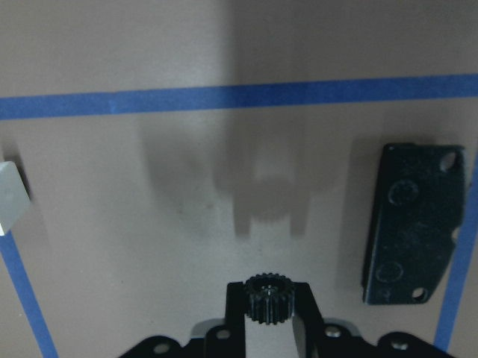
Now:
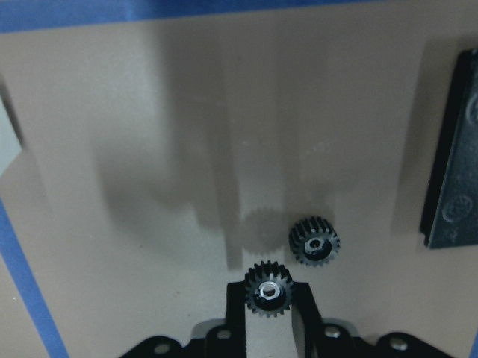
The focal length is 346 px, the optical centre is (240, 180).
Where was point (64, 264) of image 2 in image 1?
[60, 291]
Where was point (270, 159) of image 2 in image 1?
[227, 220]
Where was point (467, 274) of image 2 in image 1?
[410, 326]
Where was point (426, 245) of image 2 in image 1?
[363, 300]
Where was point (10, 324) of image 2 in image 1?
[16, 335]
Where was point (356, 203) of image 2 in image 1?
[303, 259]
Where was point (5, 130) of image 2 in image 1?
[18, 191]
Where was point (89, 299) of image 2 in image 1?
[79, 320]
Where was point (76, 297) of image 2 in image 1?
[69, 318]
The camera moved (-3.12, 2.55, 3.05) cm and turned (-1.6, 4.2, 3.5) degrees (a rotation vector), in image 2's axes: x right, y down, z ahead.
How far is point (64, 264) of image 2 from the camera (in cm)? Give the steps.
Match in image 1: (60, 291)
Lens distortion: small
Corrected for the turn = (60, 291) rotated by (1.6, -4.2, -3.5) degrees = (36, 297)
Disparity in y = 297 - 264 = 33 px
Pixels from centre = 297 - 180 = 117 px
Depth = (focal length * move down - pixels from centre * move ahead) / disparity = (346 * 2.55 - 117 * 3.05) / 33 = (882.3 - 356.85) / 33 = 525.45 / 33 = 15.9 cm
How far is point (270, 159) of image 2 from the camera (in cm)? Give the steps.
Match in image 1: (227, 220)
Lens distortion: small
Corrected for the turn = (227, 220) rotated by (1.6, -4.2, -3.5) degrees = (204, 212)
Disparity in x = 204 - 270 = -66 px
Pixels from centre = 204 - 240 = -36 px
Depth = (focal length * move right - pixels from centre * move ahead) / disparity = (346 * (-3.12) - (-36) * 3.05) / (-66) = (-1079.52 - (-109.8)) / (-66) = -969.72 / (-66) = 14.7 cm
